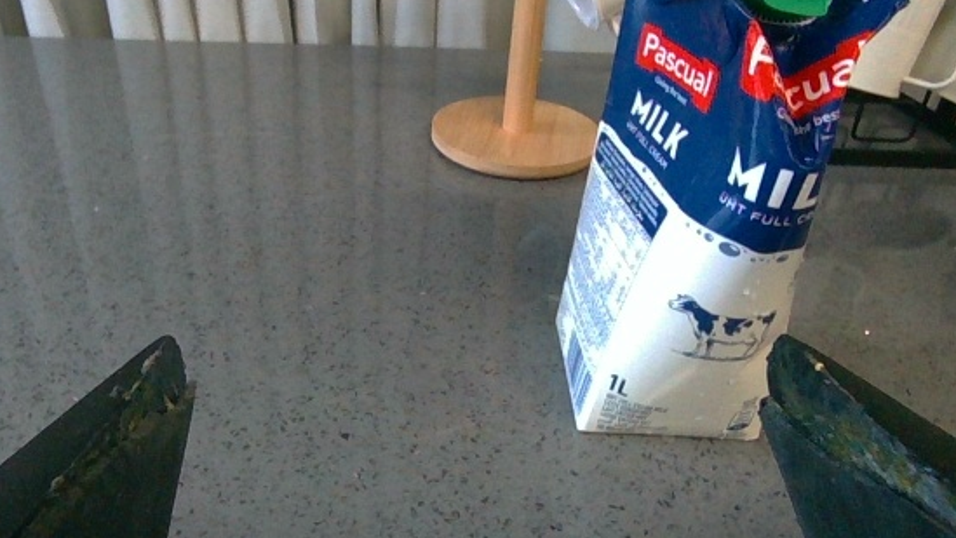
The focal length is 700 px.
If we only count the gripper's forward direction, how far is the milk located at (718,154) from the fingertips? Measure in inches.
4.4 in.
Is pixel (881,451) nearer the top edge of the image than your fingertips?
No.
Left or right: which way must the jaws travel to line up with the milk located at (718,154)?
Right.
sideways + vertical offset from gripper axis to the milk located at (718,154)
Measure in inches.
3.4 in to the right, 0.9 in down.
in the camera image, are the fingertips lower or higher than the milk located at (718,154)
Lower.
